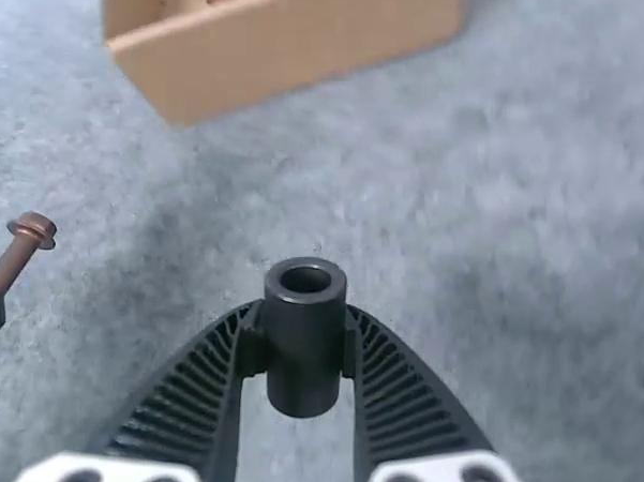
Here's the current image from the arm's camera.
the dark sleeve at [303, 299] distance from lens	4 inches
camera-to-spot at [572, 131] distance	9 inches
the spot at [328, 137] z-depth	11 inches
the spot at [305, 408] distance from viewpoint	5 inches
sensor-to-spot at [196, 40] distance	10 inches
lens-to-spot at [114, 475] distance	3 inches
